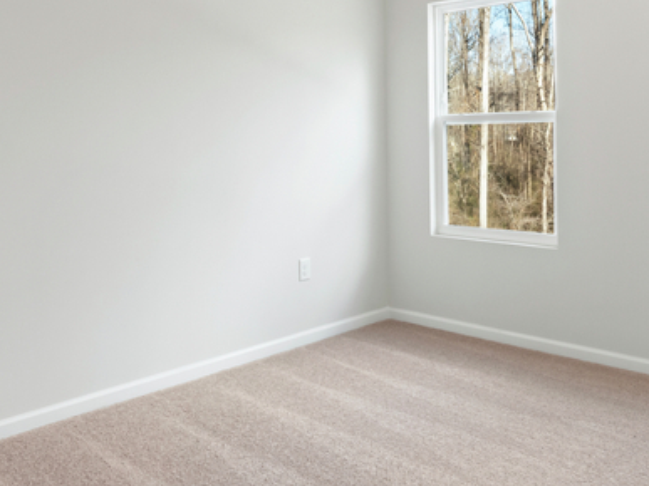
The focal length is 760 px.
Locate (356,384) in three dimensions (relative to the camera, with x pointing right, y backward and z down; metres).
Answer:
(0.16, -3.55, 0.63)

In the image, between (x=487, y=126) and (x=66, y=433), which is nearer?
(x=66, y=433)

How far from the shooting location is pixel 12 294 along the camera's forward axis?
312cm

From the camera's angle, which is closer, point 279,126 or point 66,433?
point 66,433

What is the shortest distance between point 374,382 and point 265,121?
141 centimetres

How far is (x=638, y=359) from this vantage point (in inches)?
138

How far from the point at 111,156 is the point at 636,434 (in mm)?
2400

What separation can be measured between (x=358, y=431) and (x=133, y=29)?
1.95 meters

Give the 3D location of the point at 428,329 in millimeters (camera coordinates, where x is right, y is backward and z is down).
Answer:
(615, -4417, 486)

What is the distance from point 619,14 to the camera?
334 cm

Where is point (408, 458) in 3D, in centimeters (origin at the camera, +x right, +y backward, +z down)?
(31, -277, 75)

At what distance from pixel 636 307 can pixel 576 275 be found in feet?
1.10

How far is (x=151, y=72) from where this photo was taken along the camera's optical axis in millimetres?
3425

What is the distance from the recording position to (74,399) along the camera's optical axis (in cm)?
335

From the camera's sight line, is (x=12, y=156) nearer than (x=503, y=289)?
Yes

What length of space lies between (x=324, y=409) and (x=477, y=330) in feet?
4.13

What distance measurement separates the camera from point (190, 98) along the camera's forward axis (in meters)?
3.57

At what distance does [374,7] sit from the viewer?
4.39 m

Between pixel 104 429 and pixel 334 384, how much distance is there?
981 mm

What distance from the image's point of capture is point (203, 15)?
358 cm

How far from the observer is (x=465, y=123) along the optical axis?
4.20 m
